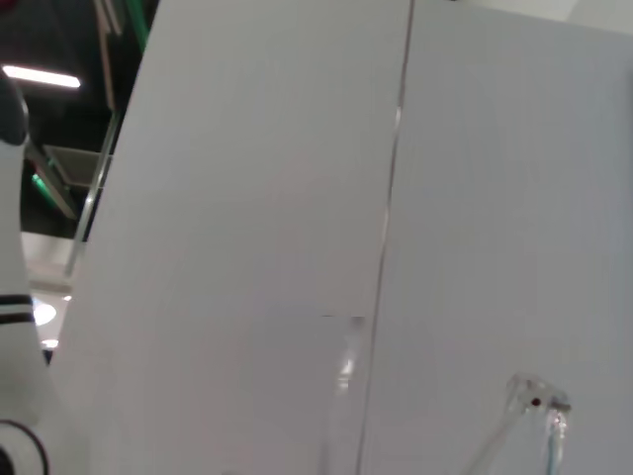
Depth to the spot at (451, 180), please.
86.6 cm.
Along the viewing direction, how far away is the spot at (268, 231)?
82.9 cm.
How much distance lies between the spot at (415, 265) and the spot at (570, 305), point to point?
21.3 cm.
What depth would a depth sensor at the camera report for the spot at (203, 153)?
86.1 cm.
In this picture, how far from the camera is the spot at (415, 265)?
82.3 cm.
